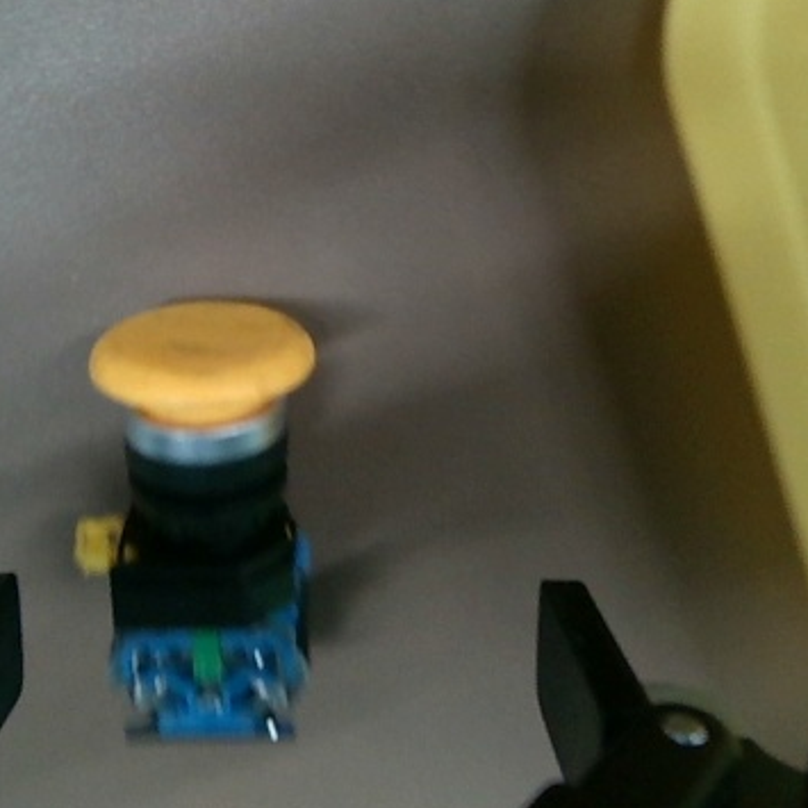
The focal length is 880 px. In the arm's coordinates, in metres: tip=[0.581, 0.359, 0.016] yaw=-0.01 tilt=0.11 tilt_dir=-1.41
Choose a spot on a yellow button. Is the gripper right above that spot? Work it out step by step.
Yellow button: pixel (201, 515)
Where the gripper would land: (289, 599)
Offset right in the image ≈ -0.014 m
Offset up in the image ≈ 0.021 m
Image right, in the arm's axes = (cos(yaw), sin(yaw)) = (cos(-0.01), sin(-0.01)) = (1.000, -0.010)
Image up, in the arm's axes = (-sin(yaw), cos(yaw)) = (0.010, 1.000)
Move = offset right · image right + offset up · image up = -0.014 · (1.000, -0.010) + 0.021 · (0.010, 1.000) = (-0.014, 0.021) m
Target = tip + move = (0.581, 0.359) + (-0.014, 0.021) = (0.567, 0.380) m
Distance to move = √((-0.014)² + 0.021²) = 0.025 m
Lined up (within 0.02 m)? 0.025 ≥ 0.02, so no
